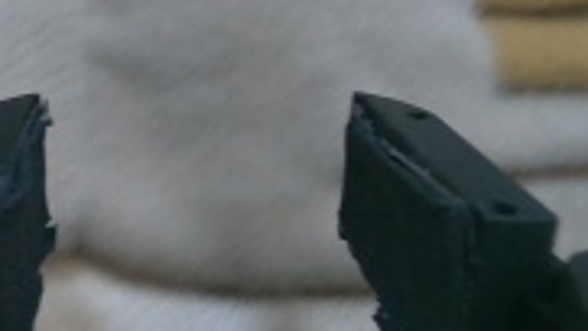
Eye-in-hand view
Q: Checking: how far is the point at <319, 261> from my camera right now? Use a full sentence.
A: The estimated depth of the point at <319, 261> from the camera is 14.3 cm.
Q: In terms of depth, which comes first from the camera: the point at <384, 141> or the point at <203, 157>? Use a full sentence.
A: Of the point at <384, 141> and the point at <203, 157>, the lower depth value goes to the point at <384, 141>.
Q: Am I right that the point at <27, 144> is closer to the camera than the point at <186, 4>, or not? True or false?
A: true
Q: What's the depth of the point at <144, 232> in this frame? Use a full sentence.
A: The camera sees the point at <144, 232> at a depth of 14.0 cm.
